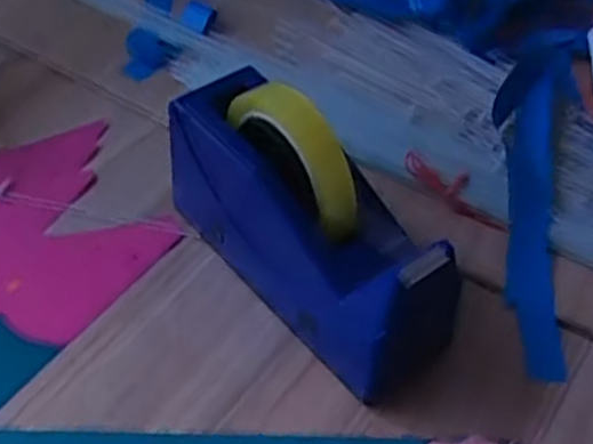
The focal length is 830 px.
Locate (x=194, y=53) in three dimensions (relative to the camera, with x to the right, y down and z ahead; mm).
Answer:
(-85, -141, 693)

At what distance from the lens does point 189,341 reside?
1.629 ft

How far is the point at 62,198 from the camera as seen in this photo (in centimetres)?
58.1

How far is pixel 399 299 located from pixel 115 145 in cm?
33.3

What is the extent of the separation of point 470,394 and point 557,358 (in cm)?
7.2

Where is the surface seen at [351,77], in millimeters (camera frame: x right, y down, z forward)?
(45, -119, 679)

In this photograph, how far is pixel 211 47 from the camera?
2.273ft

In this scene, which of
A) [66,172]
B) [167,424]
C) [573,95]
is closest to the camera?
[167,424]

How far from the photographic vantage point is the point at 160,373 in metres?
0.485

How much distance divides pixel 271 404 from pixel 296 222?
0.370ft

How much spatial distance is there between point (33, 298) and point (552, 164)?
380mm

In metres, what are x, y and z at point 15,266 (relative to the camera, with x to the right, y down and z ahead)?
(-0.178, 0.028, 0.527)

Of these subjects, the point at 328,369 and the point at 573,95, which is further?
the point at 573,95

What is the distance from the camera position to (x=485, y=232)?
1.873ft

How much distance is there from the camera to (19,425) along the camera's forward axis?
46.1 cm

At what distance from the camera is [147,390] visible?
0.479m

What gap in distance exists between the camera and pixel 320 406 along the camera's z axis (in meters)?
0.485

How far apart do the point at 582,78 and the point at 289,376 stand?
372mm

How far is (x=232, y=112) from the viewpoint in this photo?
506 millimetres

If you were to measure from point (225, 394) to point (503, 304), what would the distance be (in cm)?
18.8

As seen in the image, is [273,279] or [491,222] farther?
[491,222]

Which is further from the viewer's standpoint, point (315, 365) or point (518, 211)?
point (518, 211)

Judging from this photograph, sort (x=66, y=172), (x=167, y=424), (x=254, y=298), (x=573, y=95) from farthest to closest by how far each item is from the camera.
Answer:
(x=573, y=95) > (x=66, y=172) > (x=254, y=298) > (x=167, y=424)
